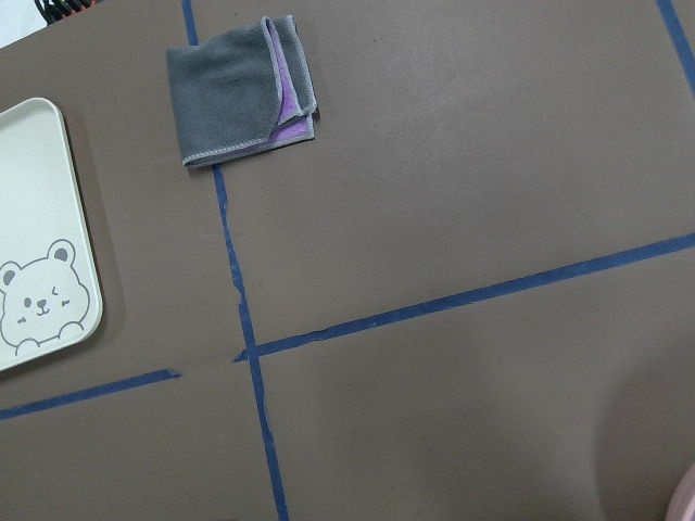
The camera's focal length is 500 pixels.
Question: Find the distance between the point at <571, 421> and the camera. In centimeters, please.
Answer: 37.6 cm

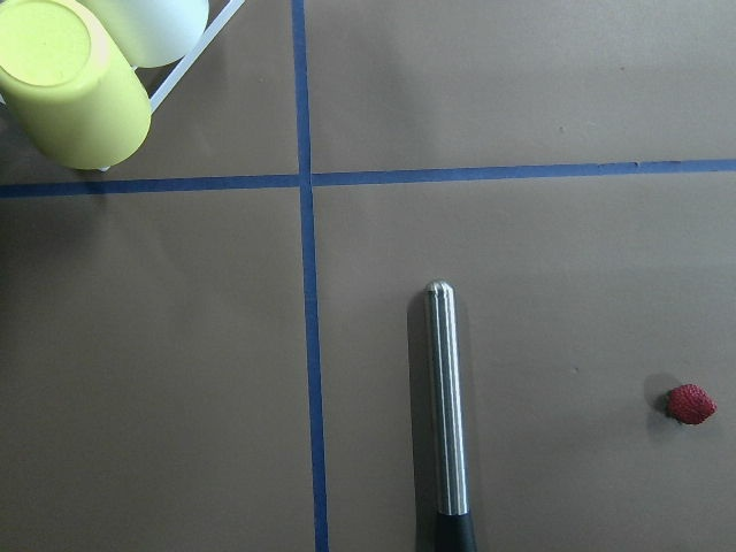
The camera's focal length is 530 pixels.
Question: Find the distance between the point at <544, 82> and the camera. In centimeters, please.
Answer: 42.7 cm

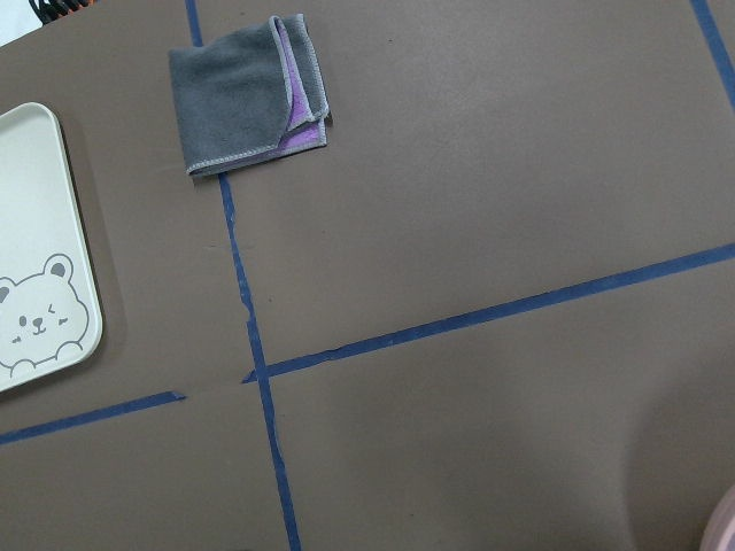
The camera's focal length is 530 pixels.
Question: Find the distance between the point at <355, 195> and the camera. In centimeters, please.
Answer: 44.2 cm

